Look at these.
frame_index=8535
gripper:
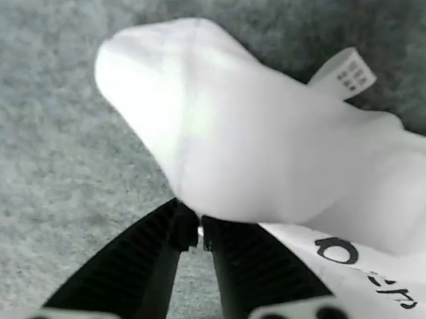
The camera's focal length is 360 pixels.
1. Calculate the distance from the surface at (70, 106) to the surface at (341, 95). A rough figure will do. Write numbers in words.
Three inches.
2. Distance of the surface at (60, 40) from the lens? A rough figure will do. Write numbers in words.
Four inches.
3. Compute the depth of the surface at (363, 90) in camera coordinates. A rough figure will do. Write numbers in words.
Four inches.
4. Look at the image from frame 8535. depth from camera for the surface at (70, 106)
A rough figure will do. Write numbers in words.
Four inches.
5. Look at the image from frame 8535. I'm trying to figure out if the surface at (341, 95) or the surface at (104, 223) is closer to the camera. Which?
The surface at (341, 95).
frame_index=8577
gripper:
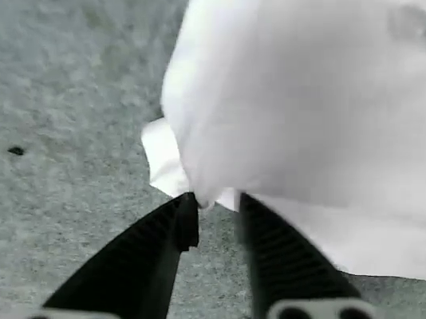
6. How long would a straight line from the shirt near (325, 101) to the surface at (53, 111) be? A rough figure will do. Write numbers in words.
Four inches.
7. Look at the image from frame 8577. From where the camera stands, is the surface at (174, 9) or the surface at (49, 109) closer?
The surface at (174, 9).
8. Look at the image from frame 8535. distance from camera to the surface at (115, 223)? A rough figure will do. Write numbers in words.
Six inches.
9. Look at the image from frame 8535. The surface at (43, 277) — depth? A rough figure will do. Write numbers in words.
Seven inches.
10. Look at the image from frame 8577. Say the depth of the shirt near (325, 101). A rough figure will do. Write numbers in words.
Six inches.
